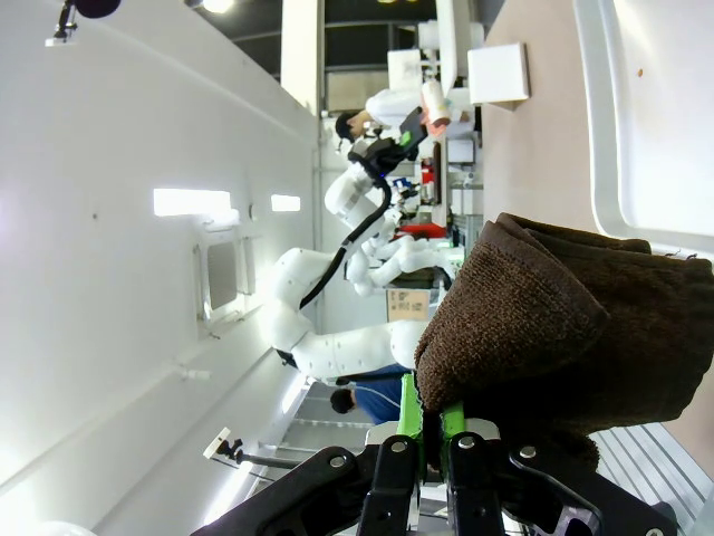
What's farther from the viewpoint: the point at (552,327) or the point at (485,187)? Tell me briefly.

It's the point at (485,187).

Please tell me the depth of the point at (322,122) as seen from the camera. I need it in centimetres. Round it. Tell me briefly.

Its depth is about 593 cm.

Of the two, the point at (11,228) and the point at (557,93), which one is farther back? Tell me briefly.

The point at (11,228) is the farther one.

